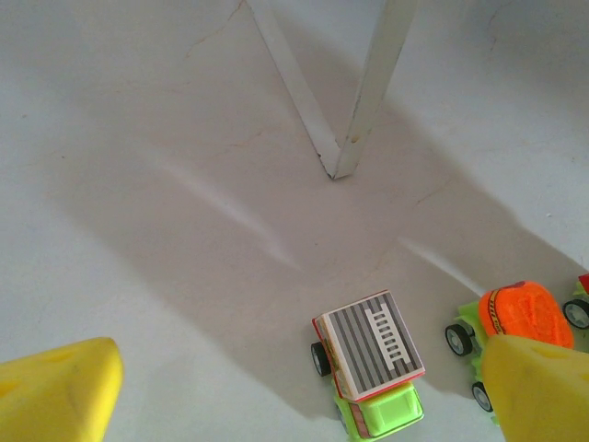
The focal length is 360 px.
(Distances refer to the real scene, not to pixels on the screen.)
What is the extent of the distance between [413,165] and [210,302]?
122mm

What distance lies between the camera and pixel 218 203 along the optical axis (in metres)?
0.171

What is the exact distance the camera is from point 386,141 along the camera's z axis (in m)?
0.193

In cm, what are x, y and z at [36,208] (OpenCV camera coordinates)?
(-11.8, -0.5, 16.3)

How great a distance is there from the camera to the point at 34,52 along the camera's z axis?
19.5 centimetres

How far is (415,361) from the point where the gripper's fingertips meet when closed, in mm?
46

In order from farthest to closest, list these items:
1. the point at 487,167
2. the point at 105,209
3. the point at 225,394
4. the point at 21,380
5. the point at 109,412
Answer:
the point at 487,167 > the point at 105,209 > the point at 225,394 > the point at 109,412 > the point at 21,380

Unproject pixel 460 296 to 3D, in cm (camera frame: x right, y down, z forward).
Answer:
(7.6, 3.5, 16.5)

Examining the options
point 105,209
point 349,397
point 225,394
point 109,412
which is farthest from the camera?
point 105,209

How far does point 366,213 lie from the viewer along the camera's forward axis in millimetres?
176

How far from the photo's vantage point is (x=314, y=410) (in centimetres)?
14.2

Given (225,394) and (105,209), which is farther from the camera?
(105,209)

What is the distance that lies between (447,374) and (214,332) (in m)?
0.099

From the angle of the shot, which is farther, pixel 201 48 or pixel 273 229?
pixel 201 48

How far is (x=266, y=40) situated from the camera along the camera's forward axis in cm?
21.1

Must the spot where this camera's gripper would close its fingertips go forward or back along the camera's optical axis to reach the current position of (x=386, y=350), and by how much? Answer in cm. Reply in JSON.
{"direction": "forward", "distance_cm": 2.4}

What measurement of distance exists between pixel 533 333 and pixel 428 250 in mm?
57

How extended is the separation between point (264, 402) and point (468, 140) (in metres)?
0.168

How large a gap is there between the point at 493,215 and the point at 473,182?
2.0 cm

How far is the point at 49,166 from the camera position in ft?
0.561

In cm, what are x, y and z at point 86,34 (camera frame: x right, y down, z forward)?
(-11.8, -10.5, 20.3)

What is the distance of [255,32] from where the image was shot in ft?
0.702

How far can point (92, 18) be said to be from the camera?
20.7 centimetres

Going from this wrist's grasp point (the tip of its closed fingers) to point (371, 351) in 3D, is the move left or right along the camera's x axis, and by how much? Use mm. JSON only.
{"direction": "right", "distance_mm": 23}

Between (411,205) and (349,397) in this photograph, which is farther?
(411,205)

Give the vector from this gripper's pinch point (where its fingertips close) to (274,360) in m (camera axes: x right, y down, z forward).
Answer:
(-0.010, 0.022, 0.054)

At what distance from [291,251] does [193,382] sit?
0.067 m
